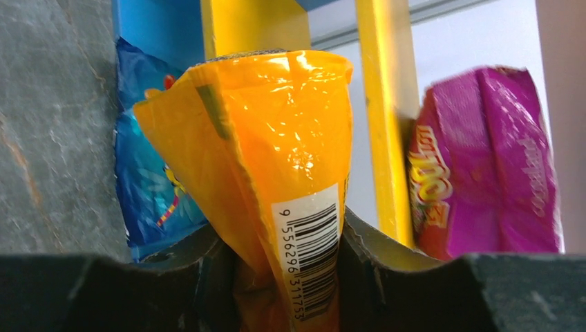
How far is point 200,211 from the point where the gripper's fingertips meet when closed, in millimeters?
210

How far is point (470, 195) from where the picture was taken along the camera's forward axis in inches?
7.51

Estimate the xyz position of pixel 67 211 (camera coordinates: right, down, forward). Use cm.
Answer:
(-20.3, 4.0, 26.8)

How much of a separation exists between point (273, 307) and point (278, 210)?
0.120 ft

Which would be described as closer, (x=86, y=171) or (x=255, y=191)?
(x=255, y=191)

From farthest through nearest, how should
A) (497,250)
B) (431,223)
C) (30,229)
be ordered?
1. (30,229)
2. (431,223)
3. (497,250)

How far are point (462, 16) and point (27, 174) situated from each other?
73.4 cm

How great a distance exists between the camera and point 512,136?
0.166 meters

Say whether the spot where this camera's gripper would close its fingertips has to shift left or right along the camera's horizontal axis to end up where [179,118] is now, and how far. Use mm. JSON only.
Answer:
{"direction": "left", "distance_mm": 29}

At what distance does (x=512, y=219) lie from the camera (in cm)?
17.3

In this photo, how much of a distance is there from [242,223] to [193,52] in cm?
38.1

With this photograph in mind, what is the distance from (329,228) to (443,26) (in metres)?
0.684

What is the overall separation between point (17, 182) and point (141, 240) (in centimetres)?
10.5

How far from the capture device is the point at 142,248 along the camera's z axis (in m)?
0.283

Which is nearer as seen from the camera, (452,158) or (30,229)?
(452,158)

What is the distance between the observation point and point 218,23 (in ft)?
0.843

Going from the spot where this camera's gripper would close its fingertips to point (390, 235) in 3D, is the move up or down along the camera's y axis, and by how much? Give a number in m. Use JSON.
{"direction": "down", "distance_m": 0.025}

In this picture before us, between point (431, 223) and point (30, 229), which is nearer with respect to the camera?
point (431, 223)

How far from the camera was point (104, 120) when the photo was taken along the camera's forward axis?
0.997 ft

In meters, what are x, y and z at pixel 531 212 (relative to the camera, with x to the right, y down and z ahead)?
(0.135, 0.026, 0.167)

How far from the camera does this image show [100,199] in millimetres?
293

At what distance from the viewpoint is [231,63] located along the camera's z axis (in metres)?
0.068

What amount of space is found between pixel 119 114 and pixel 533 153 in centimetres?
33.1

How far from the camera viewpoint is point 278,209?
3.00 inches

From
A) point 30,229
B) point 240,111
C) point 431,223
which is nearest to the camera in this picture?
point 240,111

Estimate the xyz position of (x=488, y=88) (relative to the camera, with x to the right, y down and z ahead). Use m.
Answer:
(0.111, -0.044, 0.166)

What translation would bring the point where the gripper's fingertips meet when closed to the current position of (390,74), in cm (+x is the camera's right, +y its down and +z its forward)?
(7.0, -8.0, 5.4)
